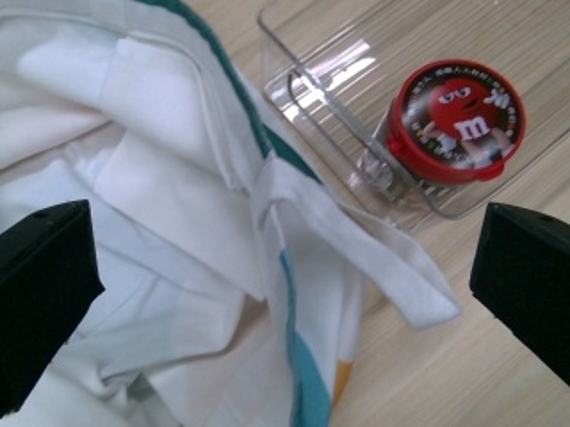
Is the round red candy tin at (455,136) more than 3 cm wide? Yes.
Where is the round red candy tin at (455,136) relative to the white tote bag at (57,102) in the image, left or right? Right.
